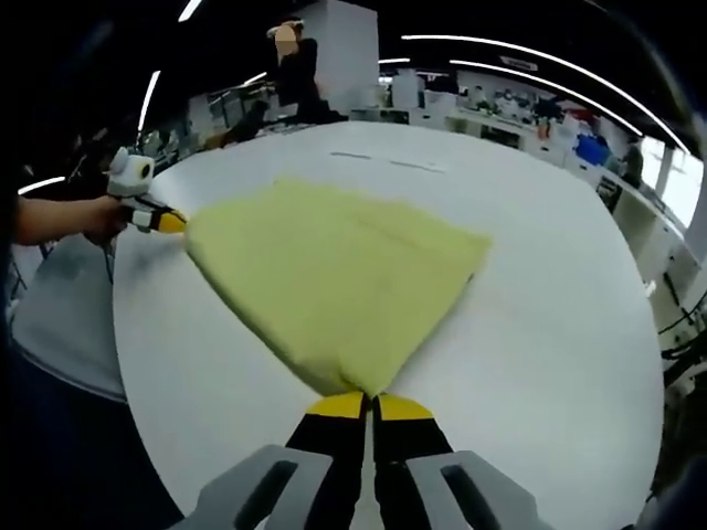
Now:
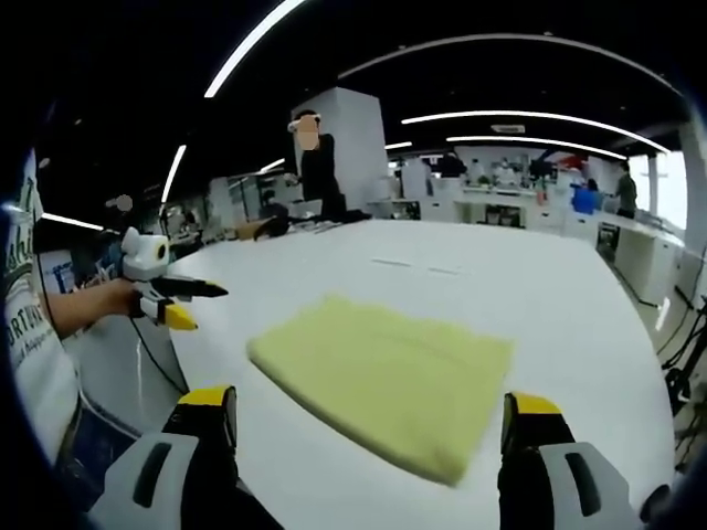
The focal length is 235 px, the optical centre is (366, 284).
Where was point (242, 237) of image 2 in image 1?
[210, 147]
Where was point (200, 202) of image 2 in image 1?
[179, 123]
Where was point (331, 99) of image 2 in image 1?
[323, 9]
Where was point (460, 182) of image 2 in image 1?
[456, 101]
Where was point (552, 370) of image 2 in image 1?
[538, 306]
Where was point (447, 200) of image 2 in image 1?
[440, 114]
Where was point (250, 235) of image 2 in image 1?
[217, 144]
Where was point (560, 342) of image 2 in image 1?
[551, 270]
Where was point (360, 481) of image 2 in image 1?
[223, 425]
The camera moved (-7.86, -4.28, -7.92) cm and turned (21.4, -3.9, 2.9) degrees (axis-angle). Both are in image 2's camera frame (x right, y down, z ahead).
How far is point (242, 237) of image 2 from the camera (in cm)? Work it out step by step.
Match in image 1: (210, 147)
Lens distortion: too large to triangulate
Depth by eye ≈ 145.9 cm
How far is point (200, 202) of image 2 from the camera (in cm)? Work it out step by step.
Match in image 1: (179, 123)
Lens distortion: too large to triangulate
Depth by eye ≈ 394.5 cm
